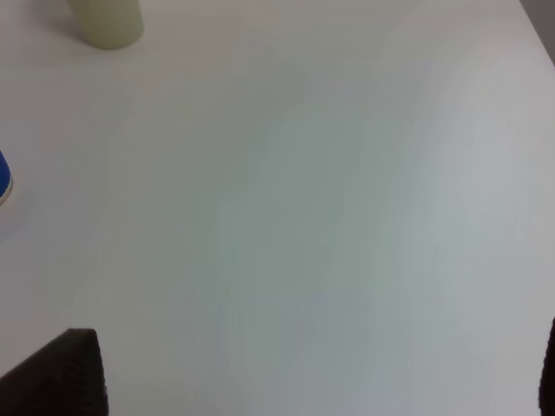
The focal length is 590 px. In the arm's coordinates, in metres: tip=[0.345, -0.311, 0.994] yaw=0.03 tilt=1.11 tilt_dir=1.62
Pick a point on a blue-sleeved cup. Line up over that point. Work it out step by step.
Blue-sleeved cup: pixel (5, 174)
Spot straight below the gripper: below the picture
Error right in the picture ~ -0.202 m
Error up in the picture ~ 0.234 m
Picture right, in the arm's axes = (cos(yaw), sin(yaw)) = (cos(0.03), sin(0.03)) = (1.000, 0.030)
Picture up, in the arm's axes = (-sin(yaw), cos(yaw)) = (-0.030, 1.000)
Move = error right * picture right + error up * picture up = -0.202 * (1.000, 0.030) + 0.234 * (-0.030, 1.000) = (-0.209, 0.228) m
New position = tip + move = (0.345, -0.311) + (-0.209, 0.228) = (0.136, -0.083) m
Distance to move = sqrt((-0.209)**2 + 0.228**2) = 0.309 m
Lined up before moving (within 0.02 m)? 0.309 >= 0.02, so no
